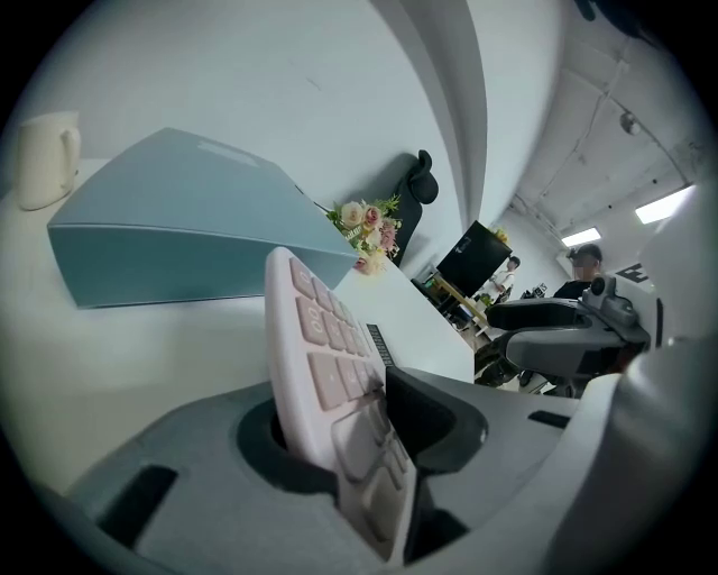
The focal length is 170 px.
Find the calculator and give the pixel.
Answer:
(320, 348)

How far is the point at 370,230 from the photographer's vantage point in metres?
0.306

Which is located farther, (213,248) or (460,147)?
(460,147)

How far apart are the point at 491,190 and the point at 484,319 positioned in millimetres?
1245

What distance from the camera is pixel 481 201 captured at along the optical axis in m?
1.315

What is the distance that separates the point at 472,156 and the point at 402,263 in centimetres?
111.2

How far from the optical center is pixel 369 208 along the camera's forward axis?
0.957ft

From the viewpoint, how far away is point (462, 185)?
1.202 metres

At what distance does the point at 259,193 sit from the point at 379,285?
0.248 meters

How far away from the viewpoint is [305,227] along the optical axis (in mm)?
165

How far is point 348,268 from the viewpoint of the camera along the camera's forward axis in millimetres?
207

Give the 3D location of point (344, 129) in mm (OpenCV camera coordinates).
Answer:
(-42, -466, 402)

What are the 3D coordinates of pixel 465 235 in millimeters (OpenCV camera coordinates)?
(801, -375, 1133)

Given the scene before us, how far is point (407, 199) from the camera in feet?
2.333

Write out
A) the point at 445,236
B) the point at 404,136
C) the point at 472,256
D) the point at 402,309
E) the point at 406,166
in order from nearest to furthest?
the point at 402,309 < the point at 404,136 < the point at 406,166 < the point at 472,256 < the point at 445,236

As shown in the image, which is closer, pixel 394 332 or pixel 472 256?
pixel 394 332

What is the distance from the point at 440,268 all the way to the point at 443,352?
1.123 metres

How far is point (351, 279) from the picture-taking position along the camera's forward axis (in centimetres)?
27.7
